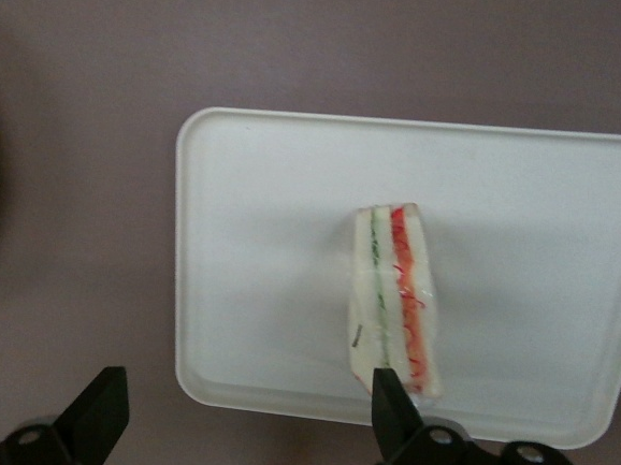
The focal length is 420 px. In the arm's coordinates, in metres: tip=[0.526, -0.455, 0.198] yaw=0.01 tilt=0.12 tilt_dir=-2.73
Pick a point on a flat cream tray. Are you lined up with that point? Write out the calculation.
Flat cream tray: at (260, 246)
Going straight down, the gripper lands at: (293, 253)
Gap right in the picture ≈ -0.028 m
Gap up in the picture ≈ 0.005 m
Picture right, in the arm's axes = (cos(yaw), sin(yaw)) = (cos(0.01), sin(0.01)) = (1.000, 0.010)
Picture up, in the arm's axes = (-sin(yaw), cos(yaw)) = (-0.010, 1.000)
Move = gap right × picture right + gap up × picture up = -0.028 × (1.000, 0.010) + 0.005 × (-0.010, 1.000) = (-0.028, 0.005) m
New position = tip + move = (0.526, -0.455) + (-0.028, 0.005) = (0.498, -0.450) m
Distance to move = √((-0.028)² + 0.005²) = 0.028 m
Lined up (within 0.02 m)? 0.028 ≥ 0.02, so no
